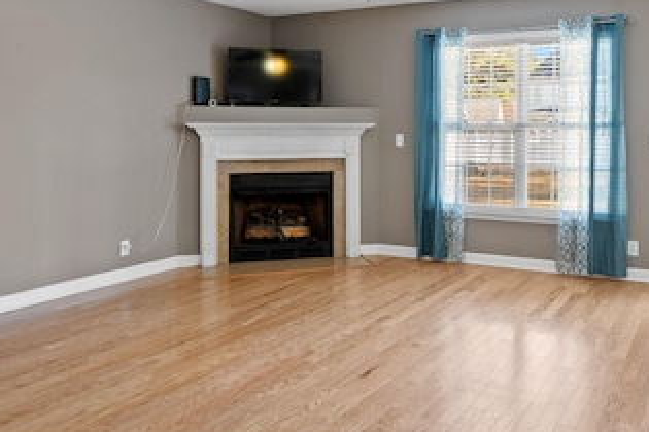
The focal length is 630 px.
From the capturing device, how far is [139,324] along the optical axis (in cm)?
438

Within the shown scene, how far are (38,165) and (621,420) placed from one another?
418 centimetres

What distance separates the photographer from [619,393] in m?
3.01

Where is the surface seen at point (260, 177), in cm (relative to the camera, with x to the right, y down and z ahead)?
(-59, -39, 615)

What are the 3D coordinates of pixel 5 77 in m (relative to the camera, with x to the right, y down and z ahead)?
(-2.20, -0.99, 4.58)

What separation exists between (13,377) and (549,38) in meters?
4.64

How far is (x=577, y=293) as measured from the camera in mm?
4818

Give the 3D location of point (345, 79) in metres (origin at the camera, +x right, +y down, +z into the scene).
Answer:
(0.23, -1.44, 6.45)

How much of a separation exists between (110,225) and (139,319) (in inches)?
49.9

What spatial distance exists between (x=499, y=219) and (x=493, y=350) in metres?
2.32

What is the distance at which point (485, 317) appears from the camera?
4285mm

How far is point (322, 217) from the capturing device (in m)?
6.42

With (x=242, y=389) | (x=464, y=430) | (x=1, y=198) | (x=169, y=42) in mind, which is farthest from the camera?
(x=169, y=42)

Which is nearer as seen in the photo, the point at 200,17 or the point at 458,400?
the point at 458,400

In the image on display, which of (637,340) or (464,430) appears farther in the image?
(637,340)

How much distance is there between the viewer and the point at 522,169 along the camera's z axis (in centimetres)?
560

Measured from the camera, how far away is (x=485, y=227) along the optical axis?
585 centimetres

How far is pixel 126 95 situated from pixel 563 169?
379 cm

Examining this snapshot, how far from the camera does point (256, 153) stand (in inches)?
238

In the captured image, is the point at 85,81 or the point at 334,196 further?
the point at 334,196

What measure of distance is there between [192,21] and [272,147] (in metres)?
1.40

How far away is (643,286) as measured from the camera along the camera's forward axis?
4942mm

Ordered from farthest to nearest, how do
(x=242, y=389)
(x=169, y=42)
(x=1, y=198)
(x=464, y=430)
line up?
(x=169, y=42), (x=1, y=198), (x=242, y=389), (x=464, y=430)
